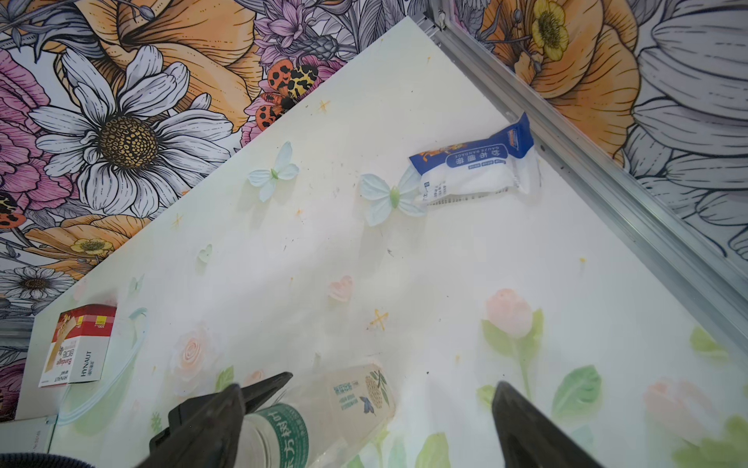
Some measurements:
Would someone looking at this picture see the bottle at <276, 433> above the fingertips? no
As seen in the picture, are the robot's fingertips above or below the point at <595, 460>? above
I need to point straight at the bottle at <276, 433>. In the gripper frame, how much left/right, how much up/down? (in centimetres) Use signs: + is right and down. (-5.4, 7.5)
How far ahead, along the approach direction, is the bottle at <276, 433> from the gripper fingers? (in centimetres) 2.9
